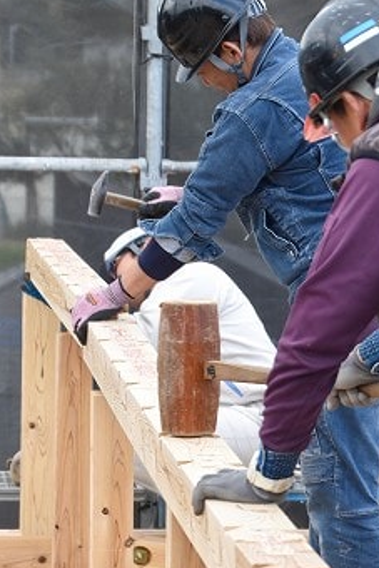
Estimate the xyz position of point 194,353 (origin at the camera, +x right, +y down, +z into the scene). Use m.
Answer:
(0.01, 0.13, 7.01)

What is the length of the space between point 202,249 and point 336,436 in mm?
571

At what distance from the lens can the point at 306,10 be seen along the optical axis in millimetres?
14660

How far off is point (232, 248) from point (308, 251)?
5682 mm

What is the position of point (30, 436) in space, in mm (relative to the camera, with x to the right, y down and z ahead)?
(-557, 537, 12777)

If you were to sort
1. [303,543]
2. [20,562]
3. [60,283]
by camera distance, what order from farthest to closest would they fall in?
[20,562] > [60,283] > [303,543]

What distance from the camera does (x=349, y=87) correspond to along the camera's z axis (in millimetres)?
6467

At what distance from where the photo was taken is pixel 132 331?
362 inches

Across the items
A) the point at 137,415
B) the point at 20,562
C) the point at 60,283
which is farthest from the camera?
the point at 20,562

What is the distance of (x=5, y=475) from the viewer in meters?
14.4

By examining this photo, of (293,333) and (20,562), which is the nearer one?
(293,333)

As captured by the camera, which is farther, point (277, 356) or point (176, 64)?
point (176, 64)

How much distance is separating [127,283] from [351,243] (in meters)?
3.49

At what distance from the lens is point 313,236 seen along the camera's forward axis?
357 inches

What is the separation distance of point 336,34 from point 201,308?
35.9 inches

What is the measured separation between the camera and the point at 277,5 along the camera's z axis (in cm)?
1465

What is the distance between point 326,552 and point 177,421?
210 cm

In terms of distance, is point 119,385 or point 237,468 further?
point 119,385

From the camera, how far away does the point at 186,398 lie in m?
7.02

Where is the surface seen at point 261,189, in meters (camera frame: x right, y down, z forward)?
(0.18, -0.24, 9.10)

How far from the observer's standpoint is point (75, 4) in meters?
14.6

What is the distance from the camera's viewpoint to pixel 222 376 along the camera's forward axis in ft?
23.0

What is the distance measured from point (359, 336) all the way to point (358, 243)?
8.4 inches
